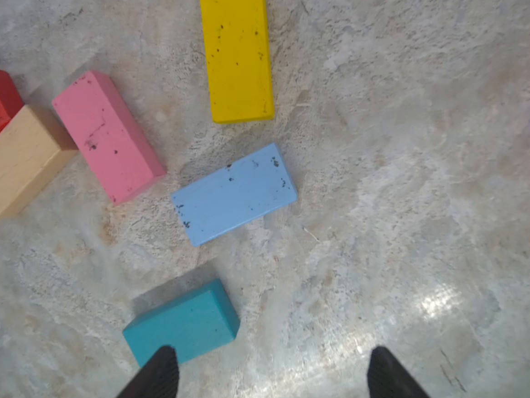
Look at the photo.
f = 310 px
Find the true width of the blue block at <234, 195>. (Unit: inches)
Around 1.1 in, I'd say.

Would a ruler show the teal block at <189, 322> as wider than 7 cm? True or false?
False

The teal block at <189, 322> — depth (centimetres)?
Close to 16.7 cm.

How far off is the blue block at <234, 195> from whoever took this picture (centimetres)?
The blue block at <234, 195> sits about 15.6 cm away.

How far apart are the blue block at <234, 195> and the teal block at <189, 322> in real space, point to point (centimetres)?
That's roughly 7.1 cm.

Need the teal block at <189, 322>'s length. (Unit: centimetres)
6.2 cm.

